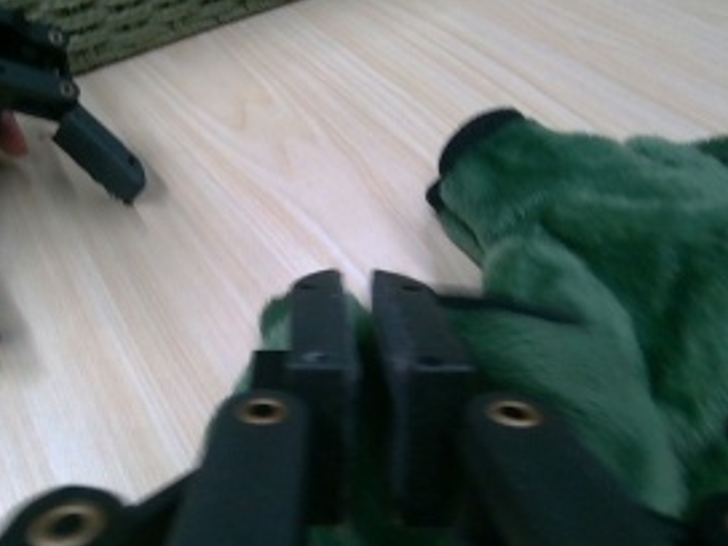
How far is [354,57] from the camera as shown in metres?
0.31

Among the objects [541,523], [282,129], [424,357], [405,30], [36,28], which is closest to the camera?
[541,523]

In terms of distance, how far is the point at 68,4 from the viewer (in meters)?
0.27

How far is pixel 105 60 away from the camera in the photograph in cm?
30.2

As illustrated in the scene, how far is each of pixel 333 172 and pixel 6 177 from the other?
151 millimetres

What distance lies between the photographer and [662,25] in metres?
0.33

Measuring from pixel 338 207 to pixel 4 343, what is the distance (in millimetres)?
137

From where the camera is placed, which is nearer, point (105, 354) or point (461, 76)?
point (105, 354)

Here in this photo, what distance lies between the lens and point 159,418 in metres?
0.18

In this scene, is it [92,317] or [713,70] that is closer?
[92,317]

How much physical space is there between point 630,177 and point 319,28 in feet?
0.71

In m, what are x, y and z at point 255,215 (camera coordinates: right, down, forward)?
(-0.045, -0.024, 0.237)

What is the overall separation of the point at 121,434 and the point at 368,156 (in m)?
0.15

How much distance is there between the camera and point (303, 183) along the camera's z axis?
0.25 meters

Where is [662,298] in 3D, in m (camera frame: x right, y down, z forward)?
(0.070, 0.006, 0.147)

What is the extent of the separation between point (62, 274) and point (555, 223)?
0.582 feet

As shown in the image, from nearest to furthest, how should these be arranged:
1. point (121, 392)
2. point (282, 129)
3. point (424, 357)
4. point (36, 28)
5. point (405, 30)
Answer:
point (424, 357), point (121, 392), point (36, 28), point (282, 129), point (405, 30)

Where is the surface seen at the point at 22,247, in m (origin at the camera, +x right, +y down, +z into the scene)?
(-0.140, -0.011, 0.224)

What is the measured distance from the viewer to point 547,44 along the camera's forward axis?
1.054ft

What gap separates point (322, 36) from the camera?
0.33 metres

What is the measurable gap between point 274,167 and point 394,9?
152 mm

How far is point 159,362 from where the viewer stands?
19.3 cm

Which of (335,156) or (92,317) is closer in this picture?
(92,317)
